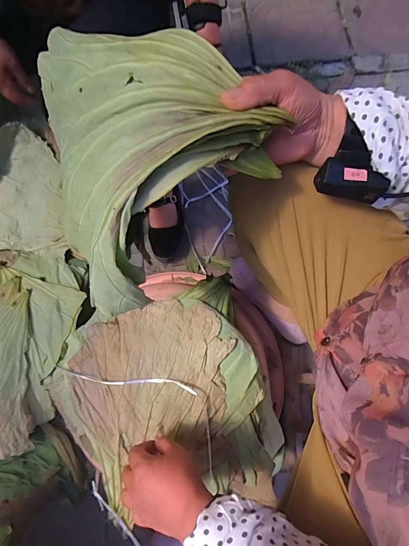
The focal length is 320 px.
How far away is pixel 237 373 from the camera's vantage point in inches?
20.52

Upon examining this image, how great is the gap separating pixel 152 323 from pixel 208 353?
112 mm

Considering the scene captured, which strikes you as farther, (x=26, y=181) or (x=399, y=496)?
(x=26, y=181)

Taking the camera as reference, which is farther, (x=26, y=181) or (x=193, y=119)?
(x=26, y=181)

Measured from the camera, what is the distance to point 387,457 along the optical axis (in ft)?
0.71

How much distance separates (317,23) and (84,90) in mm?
1062

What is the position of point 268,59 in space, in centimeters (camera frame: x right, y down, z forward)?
(20.5, -67.9, 101.8)

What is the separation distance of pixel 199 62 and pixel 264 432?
21.60 inches

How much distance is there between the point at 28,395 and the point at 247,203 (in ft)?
2.01

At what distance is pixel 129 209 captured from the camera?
0.840 ft

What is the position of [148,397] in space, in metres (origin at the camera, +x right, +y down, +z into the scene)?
(-0.092, 0.204, 0.524)

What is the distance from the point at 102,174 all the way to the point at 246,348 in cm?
35.6

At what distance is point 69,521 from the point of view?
658mm

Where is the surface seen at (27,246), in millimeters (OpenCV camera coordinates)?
(-461, -69, 832)

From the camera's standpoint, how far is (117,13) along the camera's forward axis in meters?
0.55

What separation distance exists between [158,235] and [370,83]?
88.6cm

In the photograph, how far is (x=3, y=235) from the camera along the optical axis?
32.80 inches

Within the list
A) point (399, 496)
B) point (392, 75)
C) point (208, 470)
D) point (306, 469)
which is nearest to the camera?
point (399, 496)

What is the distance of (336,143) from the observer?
1.107ft

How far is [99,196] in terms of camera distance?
0.903 ft

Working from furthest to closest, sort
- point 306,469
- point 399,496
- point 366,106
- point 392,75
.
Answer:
1. point 392,75
2. point 306,469
3. point 366,106
4. point 399,496

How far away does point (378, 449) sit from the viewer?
22.5 centimetres

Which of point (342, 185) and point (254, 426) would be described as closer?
point (342, 185)
